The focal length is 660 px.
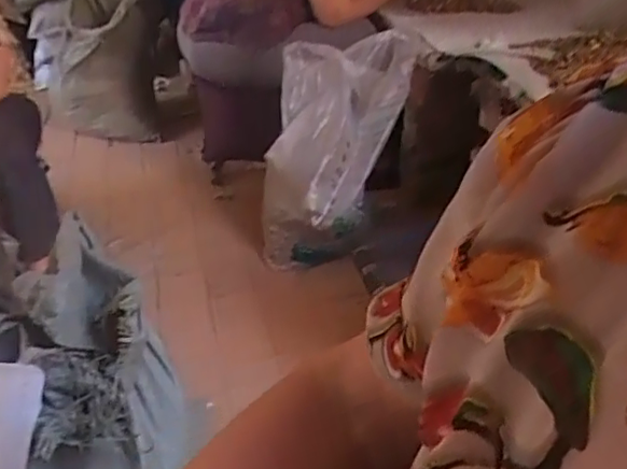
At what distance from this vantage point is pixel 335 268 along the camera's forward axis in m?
1.65

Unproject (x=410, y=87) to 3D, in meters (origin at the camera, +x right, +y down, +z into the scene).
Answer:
(0.243, -0.366, 1.640)

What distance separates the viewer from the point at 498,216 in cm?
26.8

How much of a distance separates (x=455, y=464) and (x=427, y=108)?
1453 mm

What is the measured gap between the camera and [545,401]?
0.24 m

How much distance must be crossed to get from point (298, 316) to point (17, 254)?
0.63 metres

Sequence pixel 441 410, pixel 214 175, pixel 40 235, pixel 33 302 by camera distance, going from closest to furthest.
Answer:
pixel 441 410 → pixel 33 302 → pixel 40 235 → pixel 214 175

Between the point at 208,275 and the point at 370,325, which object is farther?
the point at 208,275

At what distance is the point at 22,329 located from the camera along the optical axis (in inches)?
32.32

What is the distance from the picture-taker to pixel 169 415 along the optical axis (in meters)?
0.96

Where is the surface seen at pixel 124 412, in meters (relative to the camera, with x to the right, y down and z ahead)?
(-0.233, 0.220, 0.813)

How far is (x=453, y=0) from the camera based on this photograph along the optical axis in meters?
2.02

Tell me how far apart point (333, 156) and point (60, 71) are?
1.29 meters

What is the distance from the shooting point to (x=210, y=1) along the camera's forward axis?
188.4cm

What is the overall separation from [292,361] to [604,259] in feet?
4.33

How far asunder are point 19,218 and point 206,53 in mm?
669

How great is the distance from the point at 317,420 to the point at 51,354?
1.466 feet

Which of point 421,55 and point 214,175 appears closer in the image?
point 421,55

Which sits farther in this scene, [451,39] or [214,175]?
[214,175]

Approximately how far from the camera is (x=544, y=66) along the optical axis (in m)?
1.50

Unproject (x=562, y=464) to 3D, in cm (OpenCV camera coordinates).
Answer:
(8.3, 7.7, 22.0)

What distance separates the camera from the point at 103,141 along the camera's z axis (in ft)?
7.82

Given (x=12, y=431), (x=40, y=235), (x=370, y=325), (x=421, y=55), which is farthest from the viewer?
(x=421, y=55)
